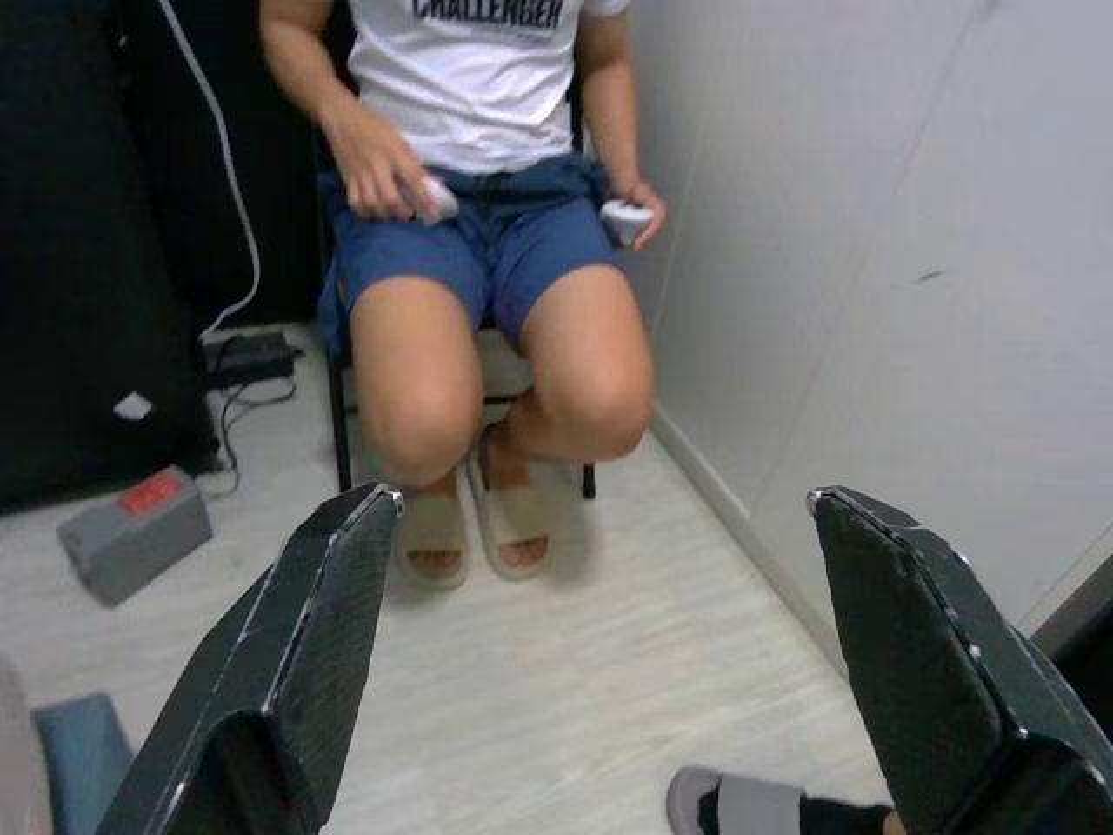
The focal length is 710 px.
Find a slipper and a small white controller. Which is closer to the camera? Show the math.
Slipper: at (755, 808), depth ≈ 82.6 cm
Small white controller: at (628, 218), depth ≈ 91.1 cm
Compare the depths: 82.6 < 91.1
Closer: slipper
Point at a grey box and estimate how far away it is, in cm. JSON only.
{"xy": [122, 543], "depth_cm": 92.9}
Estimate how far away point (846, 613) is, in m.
0.103
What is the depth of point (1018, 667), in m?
0.072
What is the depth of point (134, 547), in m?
0.951
